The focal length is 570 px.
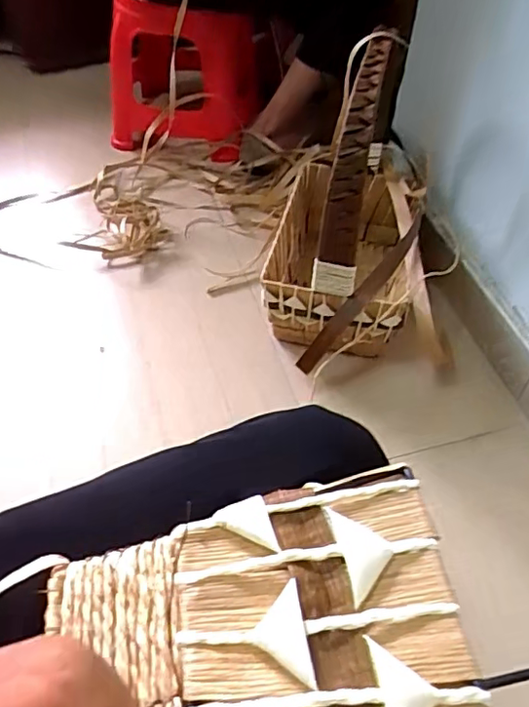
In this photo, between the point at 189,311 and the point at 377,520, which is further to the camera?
the point at 189,311

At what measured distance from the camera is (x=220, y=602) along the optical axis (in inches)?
8.12

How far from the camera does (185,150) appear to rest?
4.403 ft

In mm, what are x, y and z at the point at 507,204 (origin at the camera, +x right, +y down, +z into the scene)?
(422, -259, 1009)

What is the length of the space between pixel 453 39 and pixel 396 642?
1.239 m

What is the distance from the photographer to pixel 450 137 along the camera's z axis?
108.3 cm

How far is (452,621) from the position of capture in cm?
19.8

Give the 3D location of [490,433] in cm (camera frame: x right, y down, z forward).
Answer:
(34.7, 12.3, 87.7)

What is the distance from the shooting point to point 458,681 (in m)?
0.186

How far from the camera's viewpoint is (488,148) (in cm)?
103.1

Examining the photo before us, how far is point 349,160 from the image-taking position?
0.699 m

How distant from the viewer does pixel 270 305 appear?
0.923 metres

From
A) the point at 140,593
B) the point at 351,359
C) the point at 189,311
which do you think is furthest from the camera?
the point at 189,311

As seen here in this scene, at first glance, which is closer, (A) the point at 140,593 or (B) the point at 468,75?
(A) the point at 140,593

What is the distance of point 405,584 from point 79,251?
1.034 m

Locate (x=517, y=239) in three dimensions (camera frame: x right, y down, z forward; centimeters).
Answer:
(42.6, -19.1, 97.4)

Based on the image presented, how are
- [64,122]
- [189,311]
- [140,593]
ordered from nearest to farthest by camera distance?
[140,593] → [189,311] → [64,122]

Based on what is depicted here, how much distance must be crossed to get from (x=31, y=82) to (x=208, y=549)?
1626 mm

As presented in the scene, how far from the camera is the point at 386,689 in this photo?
0.180m

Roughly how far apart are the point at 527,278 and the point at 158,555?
90.5 cm

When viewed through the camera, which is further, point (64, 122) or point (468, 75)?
point (64, 122)

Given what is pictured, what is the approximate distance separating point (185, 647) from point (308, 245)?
1.037 metres

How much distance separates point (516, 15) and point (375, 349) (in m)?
0.678
